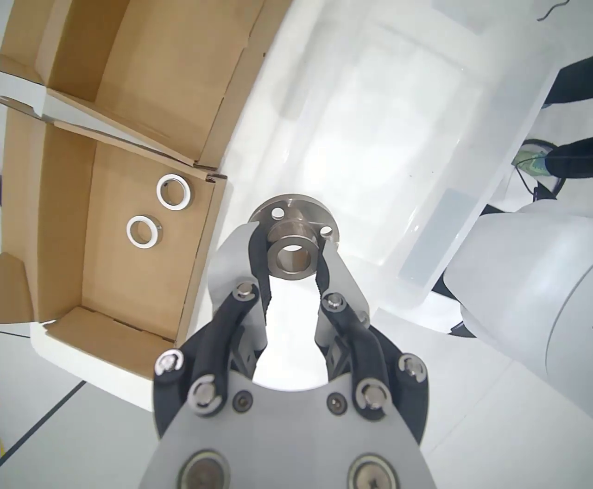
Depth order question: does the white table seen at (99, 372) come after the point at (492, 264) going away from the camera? Yep
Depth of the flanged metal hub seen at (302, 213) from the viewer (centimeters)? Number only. 12.2
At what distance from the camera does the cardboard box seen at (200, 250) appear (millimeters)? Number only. 301
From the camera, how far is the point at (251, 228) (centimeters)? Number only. 11.3
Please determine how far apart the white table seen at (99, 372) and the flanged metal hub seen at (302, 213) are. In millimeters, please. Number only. 558
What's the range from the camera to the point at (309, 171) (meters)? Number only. 0.299
